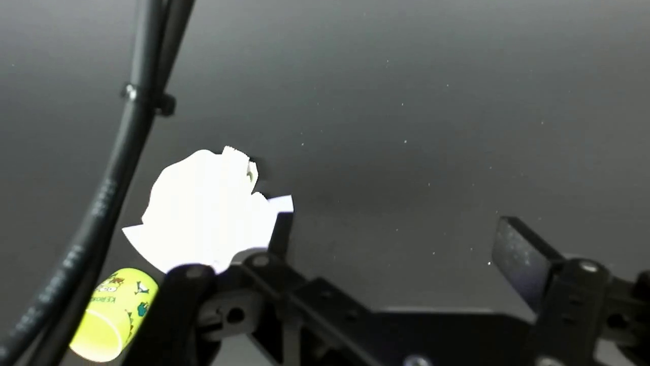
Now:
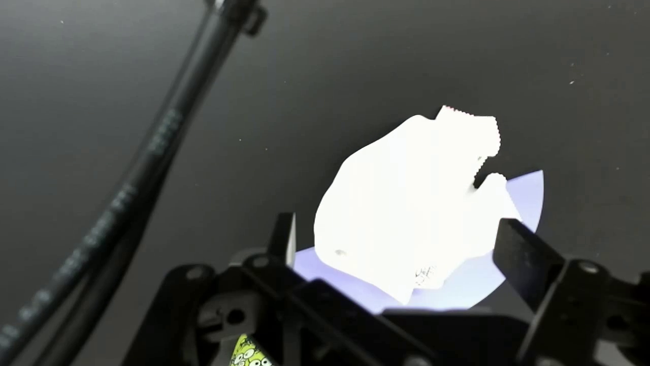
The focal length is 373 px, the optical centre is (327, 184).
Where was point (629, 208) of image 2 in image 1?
[349, 228]
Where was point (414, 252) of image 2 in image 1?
[218, 237]
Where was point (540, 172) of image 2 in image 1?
[290, 196]
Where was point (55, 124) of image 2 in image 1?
[1, 121]
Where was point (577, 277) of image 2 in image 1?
on the gripper
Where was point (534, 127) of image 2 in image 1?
[284, 167]
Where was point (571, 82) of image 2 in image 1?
[301, 143]
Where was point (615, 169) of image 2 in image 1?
[336, 201]
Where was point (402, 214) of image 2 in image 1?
[208, 210]
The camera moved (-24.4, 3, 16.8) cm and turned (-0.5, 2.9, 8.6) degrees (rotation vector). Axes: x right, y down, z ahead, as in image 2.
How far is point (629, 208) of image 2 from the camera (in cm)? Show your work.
Match in image 1: (349, 228)
Lens distortion: small
Without the rotation = (349, 228) rotated by (0.5, -2.9, -8.6) degrees = (336, 222)
Disparity in x = 336 - 629 = -293 px
Pixels from centre = 336 - 327 = 9 px
Depth = (focal length · move right - pixels from centre · move ahead) / disparity = (373 · (-24.4) - 9 · 16.8) / (-293) = (-9101.2 - 151.2) / (-293) = -9252.4 / (-293) = 31.6 cm
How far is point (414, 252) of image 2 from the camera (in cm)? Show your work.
Match in image 1: (218, 237)
Lens distortion: small
Without the rotation = (218, 237) rotated by (0.5, -2.9, -8.6) degrees = (207, 252)
Disparity in x = 207 - 414 = -207 px
Pixels from centre = 207 - 327 = -120 px
Depth = (focal length · move right - pixels from centre · move ahead) / disparity = (373 · (-24.4) - (-120) · 16.8) / (-207) = (-9101.2 - (-2016)) / (-207) = -7085.2 / (-207) = 34.2 cm
